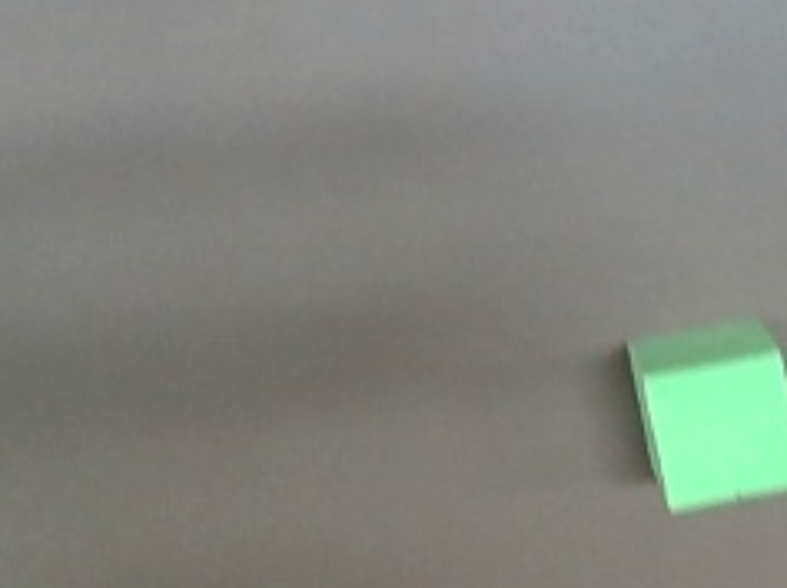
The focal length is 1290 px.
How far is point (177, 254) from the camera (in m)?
0.57
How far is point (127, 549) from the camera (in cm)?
59.2
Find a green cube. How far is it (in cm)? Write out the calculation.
Position in the image: (718, 410)
Endpoints: (701, 331), (733, 501)
Apparent span = sqrt((733 - 701)^2 + (501 - 331)^2) = 173 px
Real span: about 7.4 cm
Distance = focal length * real span / apparent span = 1290 * 7.4 / 173 = 55.2 cm
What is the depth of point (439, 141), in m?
0.57
